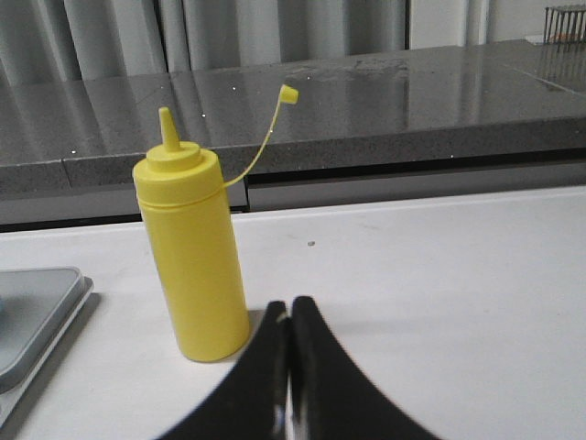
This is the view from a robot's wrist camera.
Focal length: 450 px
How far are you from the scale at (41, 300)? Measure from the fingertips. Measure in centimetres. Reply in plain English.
The scale at (41, 300) is located 37.6cm from the end effector's fingertips.

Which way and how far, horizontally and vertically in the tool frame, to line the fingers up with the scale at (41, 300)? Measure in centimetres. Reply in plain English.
To center the scale at (41, 300) on the tool axis, the gripper moves 22.9cm to the left and 15.0cm down.

